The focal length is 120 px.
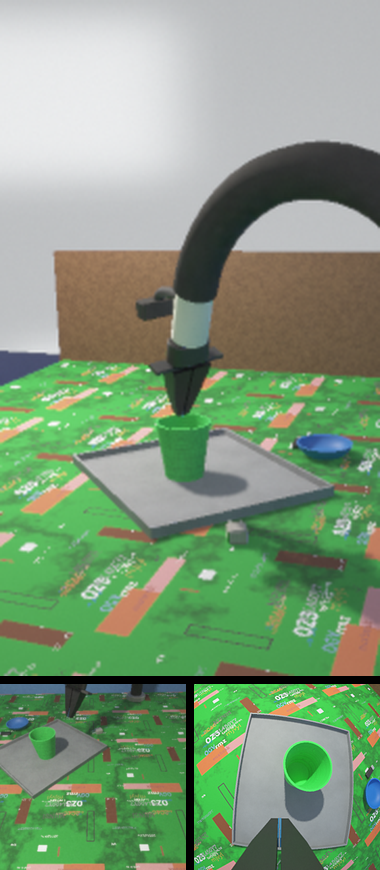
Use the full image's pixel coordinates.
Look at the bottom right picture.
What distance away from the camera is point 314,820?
241 mm

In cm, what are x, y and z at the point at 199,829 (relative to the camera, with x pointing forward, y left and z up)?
(20.0, 20.2, -12.4)

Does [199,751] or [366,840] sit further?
[366,840]

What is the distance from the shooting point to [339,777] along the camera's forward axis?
26.6 cm

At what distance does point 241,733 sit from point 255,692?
148 millimetres

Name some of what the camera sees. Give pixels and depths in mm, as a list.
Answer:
- cup (307, 766): 246 mm
- tray (285, 800): 239 mm
- USB stick (369, 772): 280 mm
- bowl (374, 793): 277 mm

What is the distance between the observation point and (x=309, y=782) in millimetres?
227

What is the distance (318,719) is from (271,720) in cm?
12.7

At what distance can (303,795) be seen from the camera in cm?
24.6

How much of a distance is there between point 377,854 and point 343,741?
39.1 centimetres

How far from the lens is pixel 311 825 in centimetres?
23.9

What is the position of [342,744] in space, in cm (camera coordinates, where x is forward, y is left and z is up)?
(28.3, -14.7, 8.7)

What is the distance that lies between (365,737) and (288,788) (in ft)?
0.980

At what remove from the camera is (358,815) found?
0.864ft

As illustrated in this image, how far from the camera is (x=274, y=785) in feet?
0.789

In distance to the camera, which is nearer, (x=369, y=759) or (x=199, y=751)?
(x=199, y=751)

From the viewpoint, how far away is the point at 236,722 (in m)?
0.252
